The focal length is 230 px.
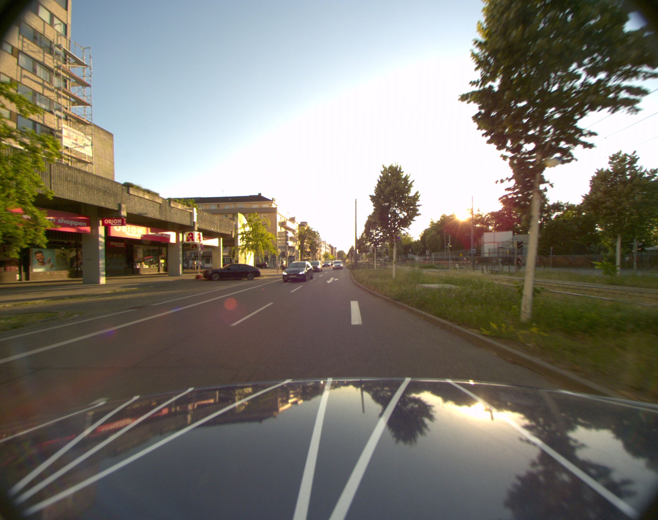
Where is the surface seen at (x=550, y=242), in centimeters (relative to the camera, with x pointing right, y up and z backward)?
(4016, 358, -4204)

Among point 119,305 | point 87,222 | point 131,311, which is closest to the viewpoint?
point 131,311

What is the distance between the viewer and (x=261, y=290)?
13.3 m

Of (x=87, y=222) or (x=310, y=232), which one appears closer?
(x=87, y=222)

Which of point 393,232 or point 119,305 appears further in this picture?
point 393,232

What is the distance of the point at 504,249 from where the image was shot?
60318 millimetres

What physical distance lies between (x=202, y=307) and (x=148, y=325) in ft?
8.29

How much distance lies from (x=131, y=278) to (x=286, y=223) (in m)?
45.4

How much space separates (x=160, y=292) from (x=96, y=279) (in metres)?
5.80

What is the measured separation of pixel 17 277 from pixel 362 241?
120 feet

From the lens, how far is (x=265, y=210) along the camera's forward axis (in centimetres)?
5903

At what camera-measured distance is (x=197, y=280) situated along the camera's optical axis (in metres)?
19.7

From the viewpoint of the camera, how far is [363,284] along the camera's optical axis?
1282cm

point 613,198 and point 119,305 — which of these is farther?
point 613,198

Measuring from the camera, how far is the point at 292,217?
2854 inches

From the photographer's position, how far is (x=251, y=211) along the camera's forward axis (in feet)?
195

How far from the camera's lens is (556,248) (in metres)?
43.9

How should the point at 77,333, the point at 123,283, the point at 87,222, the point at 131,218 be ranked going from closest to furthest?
the point at 77,333
the point at 87,222
the point at 123,283
the point at 131,218

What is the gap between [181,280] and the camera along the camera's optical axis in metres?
19.5

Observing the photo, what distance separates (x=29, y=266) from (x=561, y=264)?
221 feet

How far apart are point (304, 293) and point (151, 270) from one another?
23.4 meters

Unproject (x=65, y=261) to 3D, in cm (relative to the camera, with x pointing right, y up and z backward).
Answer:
(-2082, 9, -1817)

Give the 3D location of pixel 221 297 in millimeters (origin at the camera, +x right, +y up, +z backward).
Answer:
(-5388, -1746, -11433)
